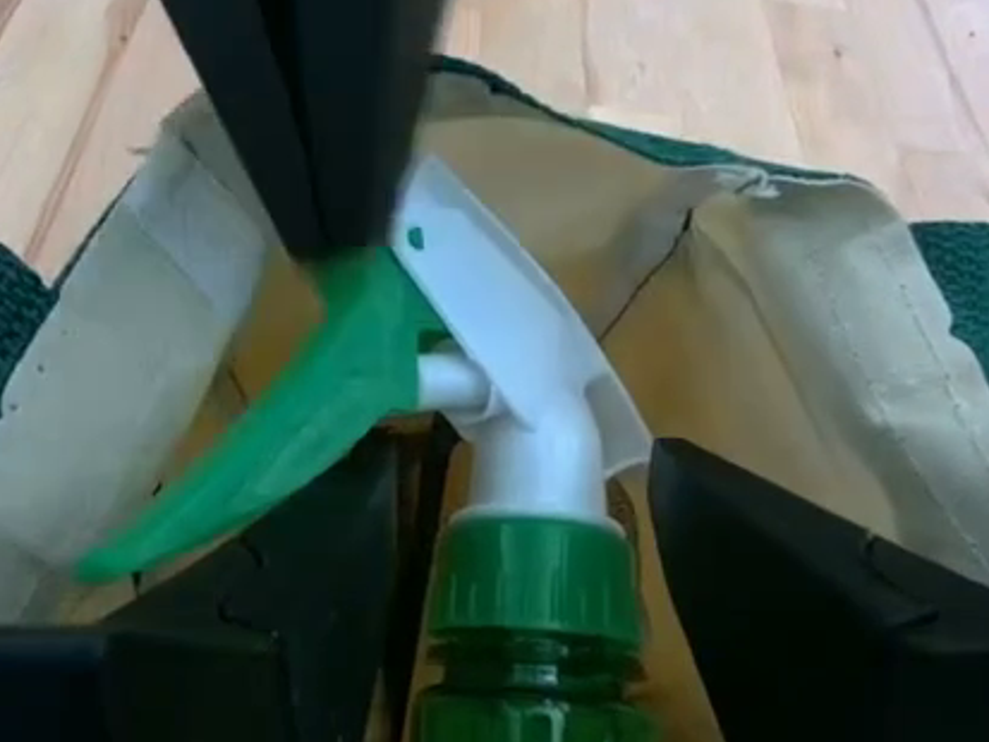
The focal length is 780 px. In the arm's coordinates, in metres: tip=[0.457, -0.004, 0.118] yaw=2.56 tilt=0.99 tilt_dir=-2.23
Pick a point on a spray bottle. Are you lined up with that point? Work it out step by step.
Spray bottle: at (513, 527)
Where the gripper would land if lowered vertically: (520, 472)
Gap right in the image: about -0.001 m
Gap up in the image: about -0.008 m
Image right, in the arm's axes = (cos(yaw), sin(yaw)) = (cos(2.56), sin(2.56)) = (-0.836, 0.549)
Image up, in the arm's axes = (-sin(yaw), cos(yaw)) = (-0.549, -0.836)
Move = gap right * image right + gap up * image up = -0.001 * (-0.836, 0.549) + (-0.008) * (-0.549, -0.836) = (0.005, 0.006) m
Goal = tip + move = (0.457, -0.004) + (0.005, 0.006) = (0.462, 0.002) m
Length of the move = sqrt(0.005^2 + 0.006^2) = 0.008 m
Lined up (within 0.02 m)? 0.008 < 0.02, so yes
